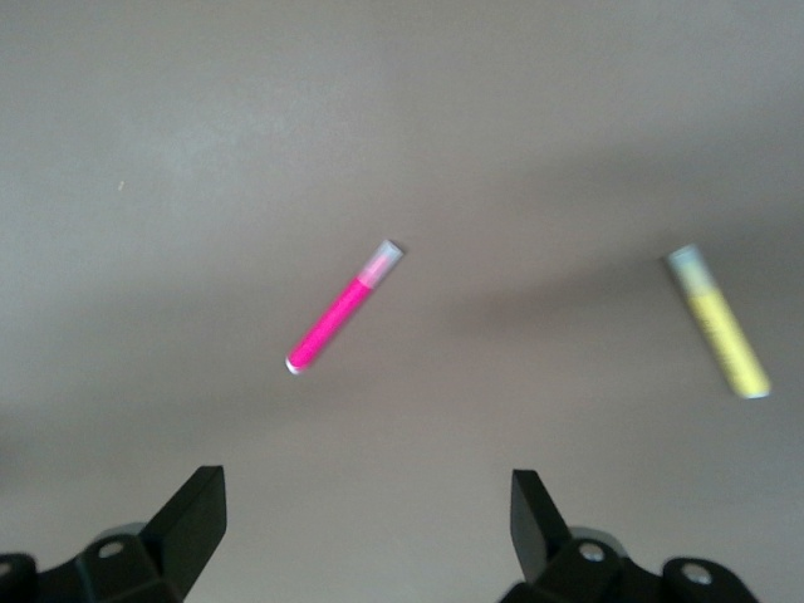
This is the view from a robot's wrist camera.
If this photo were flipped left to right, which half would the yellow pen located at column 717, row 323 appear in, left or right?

left

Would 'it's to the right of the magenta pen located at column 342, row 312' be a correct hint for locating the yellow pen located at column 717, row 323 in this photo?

yes

